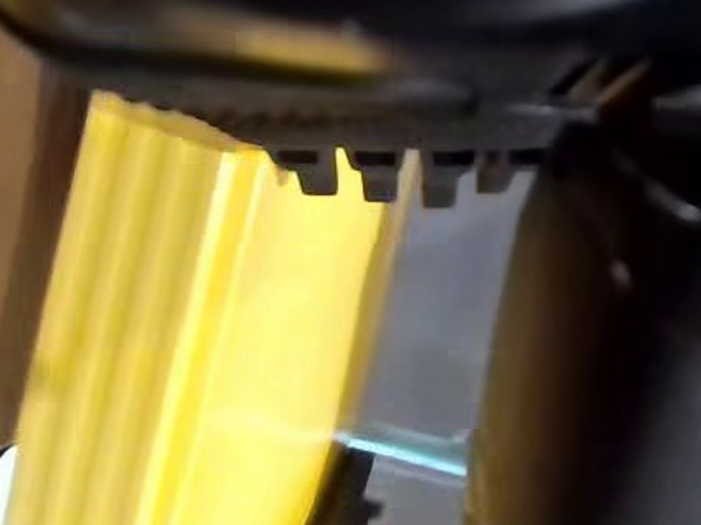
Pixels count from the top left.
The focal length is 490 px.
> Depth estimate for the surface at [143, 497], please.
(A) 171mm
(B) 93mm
A
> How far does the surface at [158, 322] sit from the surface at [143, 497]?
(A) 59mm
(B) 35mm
A
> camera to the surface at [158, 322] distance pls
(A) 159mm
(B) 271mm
A
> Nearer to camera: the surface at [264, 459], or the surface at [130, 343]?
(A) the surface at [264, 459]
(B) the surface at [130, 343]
B
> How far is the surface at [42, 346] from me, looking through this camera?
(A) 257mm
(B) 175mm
B
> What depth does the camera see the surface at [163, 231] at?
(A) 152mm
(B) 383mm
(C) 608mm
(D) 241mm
A
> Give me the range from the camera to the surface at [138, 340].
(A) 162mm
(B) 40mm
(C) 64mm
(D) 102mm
A
